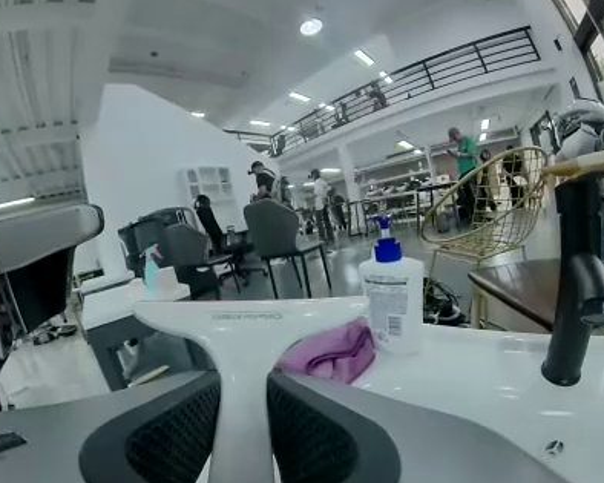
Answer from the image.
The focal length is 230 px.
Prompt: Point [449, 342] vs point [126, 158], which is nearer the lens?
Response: point [449, 342]

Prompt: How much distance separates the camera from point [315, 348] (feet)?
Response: about 1 ft

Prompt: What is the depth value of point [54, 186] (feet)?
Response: about 9 ft

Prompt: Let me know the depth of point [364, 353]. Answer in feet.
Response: about 1 ft

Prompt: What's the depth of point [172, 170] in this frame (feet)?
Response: about 10 ft

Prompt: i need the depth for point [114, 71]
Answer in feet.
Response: about 13 ft

